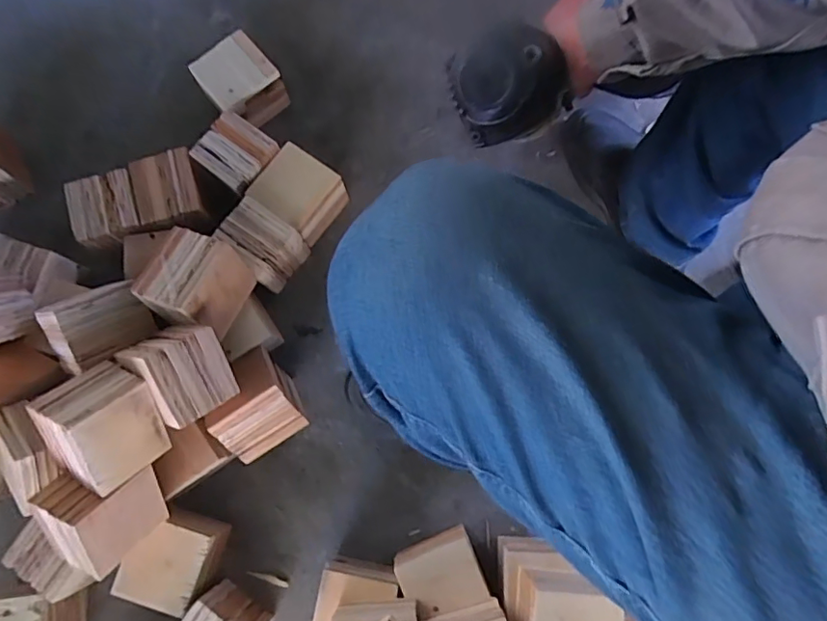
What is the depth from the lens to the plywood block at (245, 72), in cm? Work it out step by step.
Opposite edges: (213, 46), (270, 119)
Real size across the line of sight ≈ 12.8 cm
Apparent size = √((270 − 213)² + (119 − 46)²) = 93 px
Focal length ≈ 540 px
Distance from the camera = focal length × real size ÷ apparent size = 540 × 12.8 ÷ 93 = 74.3 cm
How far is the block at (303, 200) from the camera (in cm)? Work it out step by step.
Opposite edges: (266, 165), (334, 220)
Real size across the line of sight ≈ 11.7 cm
Apparent size = √((334 − 266)² + (220 − 165)²) = 87 px
Distance from the camera = focal length × real size ÷ apparent size = 540 × 11.7 ÷ 87 = 72.6 cm
